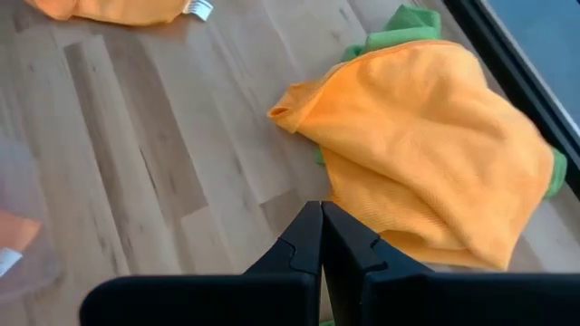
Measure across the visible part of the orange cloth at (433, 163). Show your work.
True size ≈ 21.2 cm
Endpoints: (346, 62), (511, 253)
Size in the image = sqrt((511 - 346)^2 + (253 - 62)^2) = 252 px
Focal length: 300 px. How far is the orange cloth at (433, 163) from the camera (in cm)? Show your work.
Distance from the camera = focal length * true size / size in the image = 300 * 21.2 / 252 = 25.2 cm
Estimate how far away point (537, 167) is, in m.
0.239
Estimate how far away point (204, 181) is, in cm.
28.5
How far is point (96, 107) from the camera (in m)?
0.306
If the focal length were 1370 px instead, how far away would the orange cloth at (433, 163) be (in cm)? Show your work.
Distance from the camera = focal length * true size / size in the image = 1370 * 21.2 / 252 = 115.3 cm
